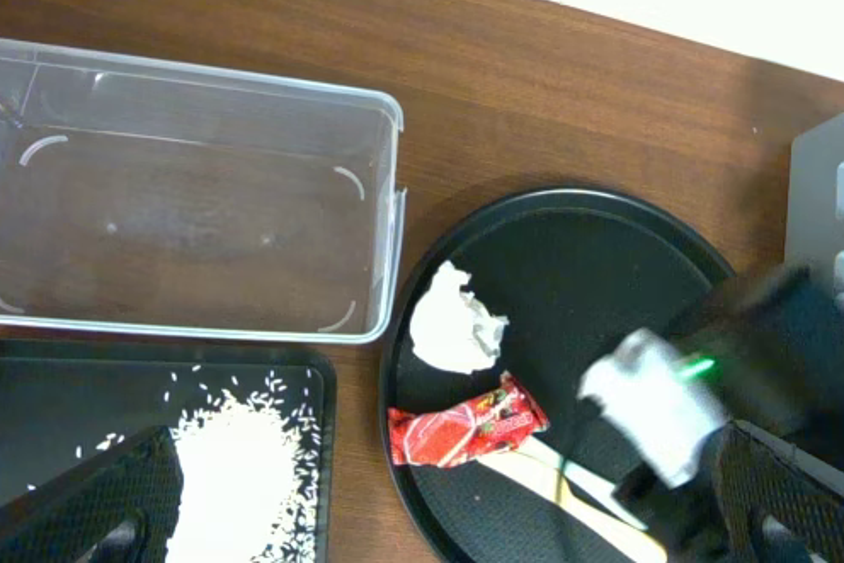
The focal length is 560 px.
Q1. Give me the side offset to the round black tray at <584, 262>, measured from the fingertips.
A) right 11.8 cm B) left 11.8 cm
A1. A

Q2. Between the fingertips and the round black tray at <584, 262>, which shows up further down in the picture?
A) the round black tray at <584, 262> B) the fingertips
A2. B

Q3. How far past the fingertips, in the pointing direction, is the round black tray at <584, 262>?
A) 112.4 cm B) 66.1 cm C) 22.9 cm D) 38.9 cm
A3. D

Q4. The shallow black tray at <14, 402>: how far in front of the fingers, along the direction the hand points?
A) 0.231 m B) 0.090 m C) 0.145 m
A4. A

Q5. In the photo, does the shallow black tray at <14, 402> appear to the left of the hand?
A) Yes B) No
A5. A

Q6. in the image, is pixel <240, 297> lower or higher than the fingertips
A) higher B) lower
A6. A

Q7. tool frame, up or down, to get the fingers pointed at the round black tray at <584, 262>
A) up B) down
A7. B

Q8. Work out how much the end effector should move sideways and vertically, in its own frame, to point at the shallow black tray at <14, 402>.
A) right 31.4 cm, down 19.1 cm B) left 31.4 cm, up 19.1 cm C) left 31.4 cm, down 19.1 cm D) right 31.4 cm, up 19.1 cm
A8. C

